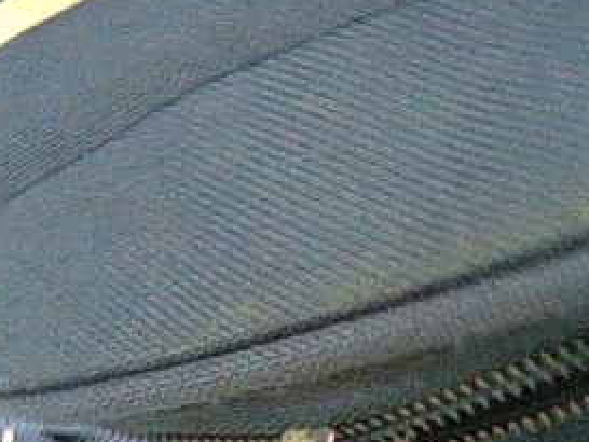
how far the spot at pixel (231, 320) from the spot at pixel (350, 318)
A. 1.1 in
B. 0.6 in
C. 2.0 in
B
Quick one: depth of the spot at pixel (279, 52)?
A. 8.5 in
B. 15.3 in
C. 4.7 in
C
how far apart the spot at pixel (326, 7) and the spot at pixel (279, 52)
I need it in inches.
0.3 in
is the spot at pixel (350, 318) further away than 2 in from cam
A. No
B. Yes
B
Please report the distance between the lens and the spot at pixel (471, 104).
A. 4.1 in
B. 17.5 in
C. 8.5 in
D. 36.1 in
A
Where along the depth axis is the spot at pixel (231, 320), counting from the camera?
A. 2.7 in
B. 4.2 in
B
